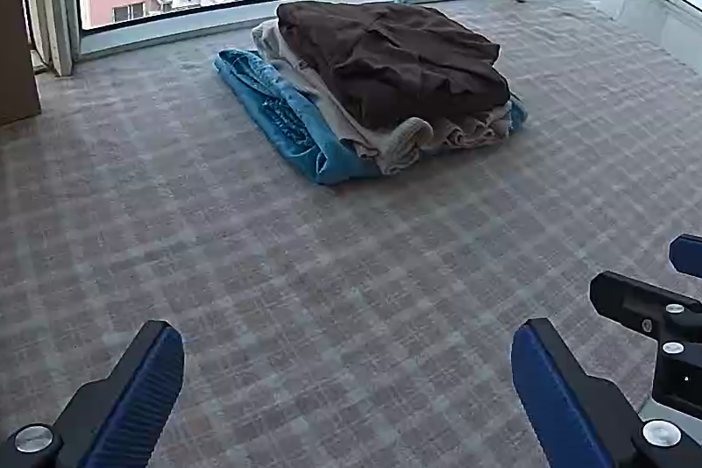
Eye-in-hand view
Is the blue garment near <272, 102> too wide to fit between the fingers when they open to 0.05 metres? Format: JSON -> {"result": true}
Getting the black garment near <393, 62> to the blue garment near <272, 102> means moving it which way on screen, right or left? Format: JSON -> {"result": "left"}
